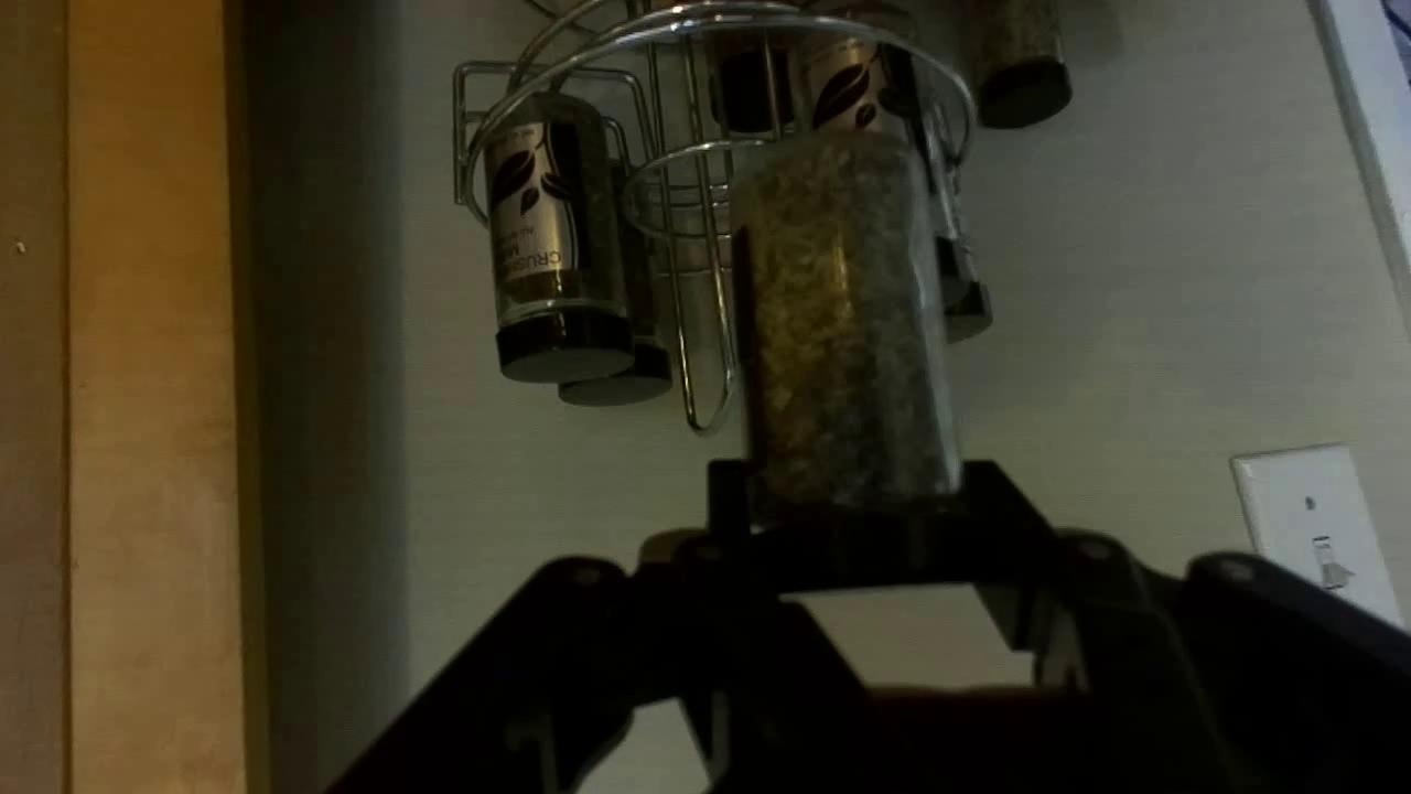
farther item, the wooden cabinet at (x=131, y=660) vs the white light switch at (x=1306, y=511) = The white light switch
